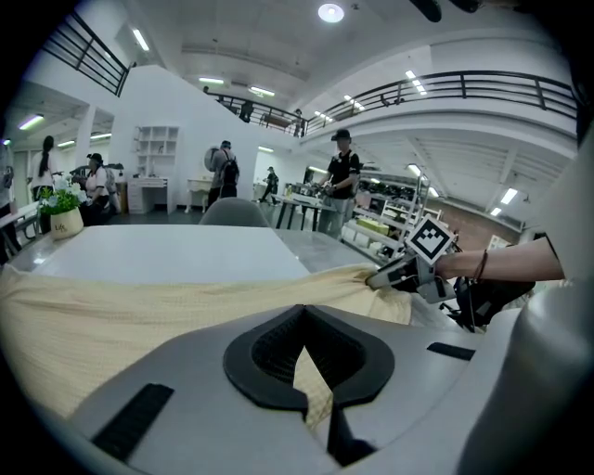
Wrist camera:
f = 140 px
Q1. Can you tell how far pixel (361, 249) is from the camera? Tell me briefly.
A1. Looks like 3.15 metres.

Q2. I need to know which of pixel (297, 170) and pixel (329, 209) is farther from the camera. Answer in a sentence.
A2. Pixel (297, 170) is further away.

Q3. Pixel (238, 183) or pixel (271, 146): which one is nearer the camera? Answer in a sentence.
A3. Pixel (238, 183) is closest.

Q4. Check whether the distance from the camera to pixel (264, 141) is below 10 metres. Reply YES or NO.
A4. YES.

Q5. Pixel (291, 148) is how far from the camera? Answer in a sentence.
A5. The depth is 4.96 metres.

